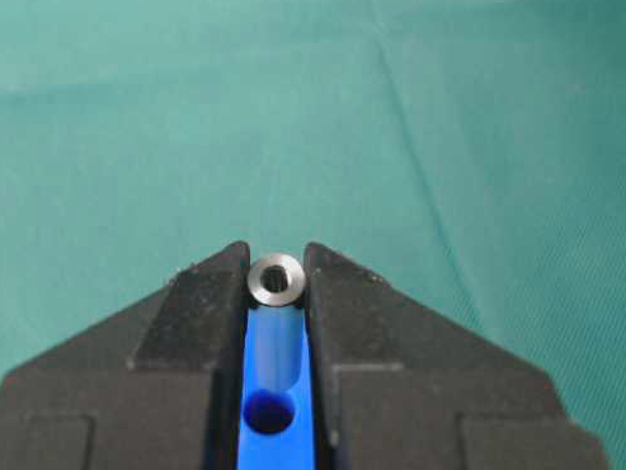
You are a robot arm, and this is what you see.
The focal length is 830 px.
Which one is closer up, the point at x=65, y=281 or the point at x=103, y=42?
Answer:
The point at x=65, y=281.
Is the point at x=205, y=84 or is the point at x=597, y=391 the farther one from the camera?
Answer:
The point at x=205, y=84.
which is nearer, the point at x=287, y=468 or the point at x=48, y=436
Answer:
The point at x=48, y=436.
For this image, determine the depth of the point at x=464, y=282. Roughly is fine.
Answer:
Roughly 283 mm.
